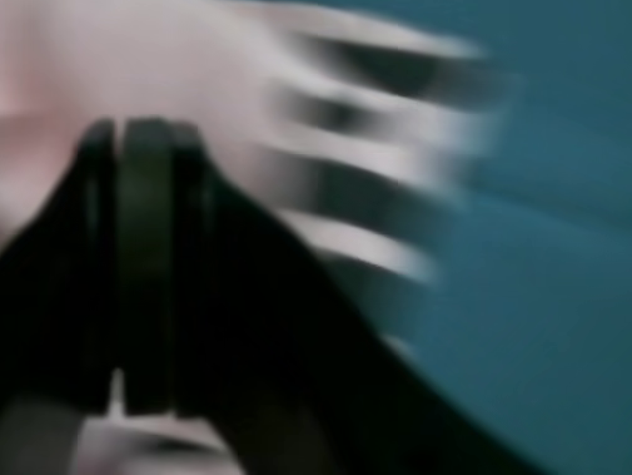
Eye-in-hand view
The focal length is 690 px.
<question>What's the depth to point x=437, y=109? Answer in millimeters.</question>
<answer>223 millimetres</answer>
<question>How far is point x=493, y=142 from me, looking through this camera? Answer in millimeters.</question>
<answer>227 millimetres</answer>
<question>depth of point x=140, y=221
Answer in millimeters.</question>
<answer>90 millimetres</answer>
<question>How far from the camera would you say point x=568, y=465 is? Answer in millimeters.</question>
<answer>221 millimetres</answer>
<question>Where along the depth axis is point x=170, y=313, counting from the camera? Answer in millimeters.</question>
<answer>93 millimetres</answer>
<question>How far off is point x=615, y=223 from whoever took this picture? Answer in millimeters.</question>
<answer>231 millimetres</answer>
